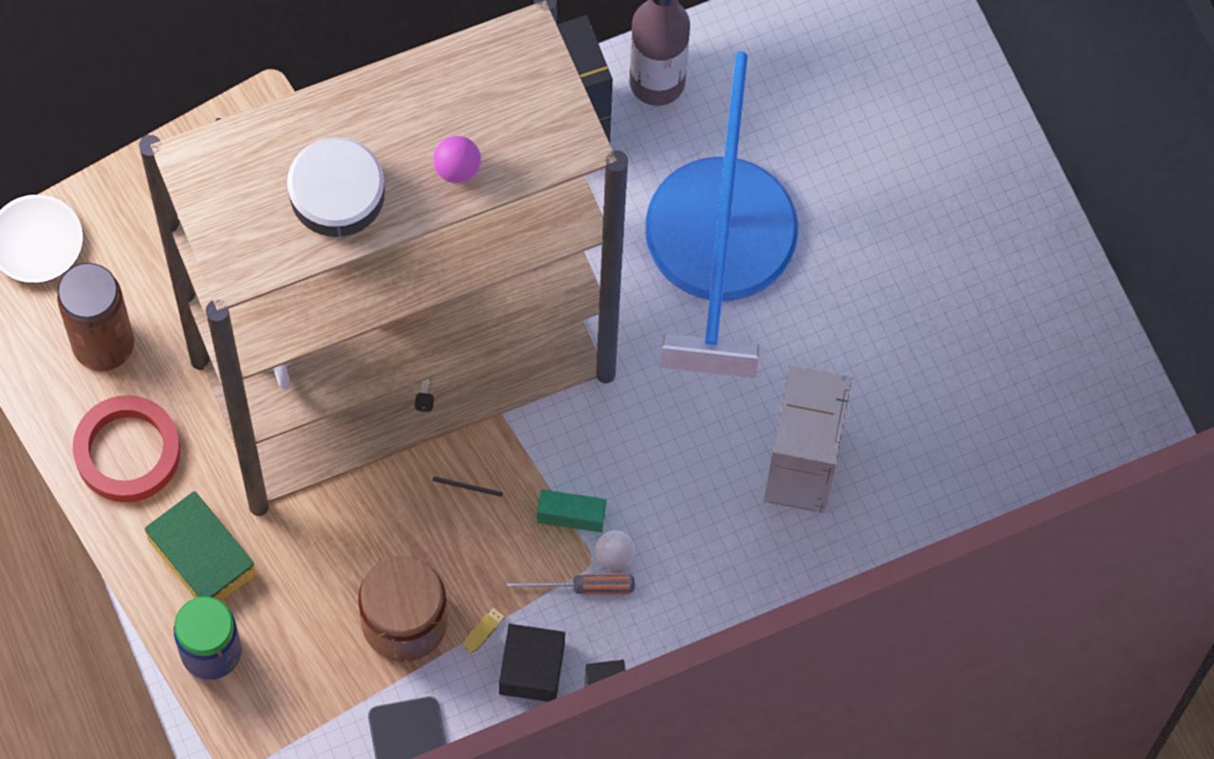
what depth is the box seen at (531, 662) at
Give it in meters.
3.89
What distance is the surface at (461, 373) from the camera at in meters?
4.03
The surface at (93, 588) or the sponge seen at (200, 549), farther from camera?
surface at (93, 588)
how far the surface at (93, 588) from the sponge seen at (200, 549)
Give it in meters.
0.99
Is the surface at (435, 80) more distant from the camera than 7 metres? True or false?
False
Let me know whether the surface at (174, 469) is farther from the camera than 6 metres. True or false?
False
Which lies at a shorter distance from the camera: the surface at (422, 153) or the surface at (482, 20)?
surface at (422, 153)
